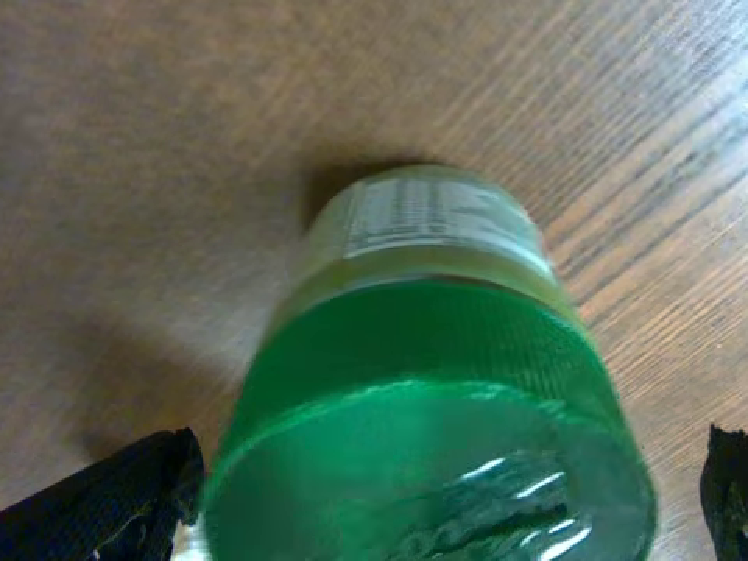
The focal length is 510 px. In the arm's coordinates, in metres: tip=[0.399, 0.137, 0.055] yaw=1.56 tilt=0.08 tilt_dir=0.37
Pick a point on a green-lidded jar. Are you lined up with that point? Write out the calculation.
Green-lidded jar: pixel (430, 443)
Where the gripper would land: (432, 294)
Offset right in the picture ≈ -0.001 m
Offset up in the picture ≈ 0.028 m (measured parallel to the ground, though from here the point appears below the landing spot)
Picture right, in the arm's axes = (cos(yaw), sin(yaw)) = (cos(1.56), sin(1.56)) = (0.011, 1.000)
Picture up, in the arm's axes = (-sin(yaw), cos(yaw)) = (-1.000, 0.011)
Move = offset right × picture right + offset up × picture up = -0.001 × (0.011, 1.000) + 0.028 × (-1.000, 0.011) = (-0.028, -0.001) m
Goal = tip + move = (0.399, 0.137) + (-0.028, -0.001) = (0.371, 0.136) m
Distance to move = √((-0.028)² + (-0.001)²) = 0.028 m
Lined up (within 0.02 m)? 0.028 ≥ 0.02, so no
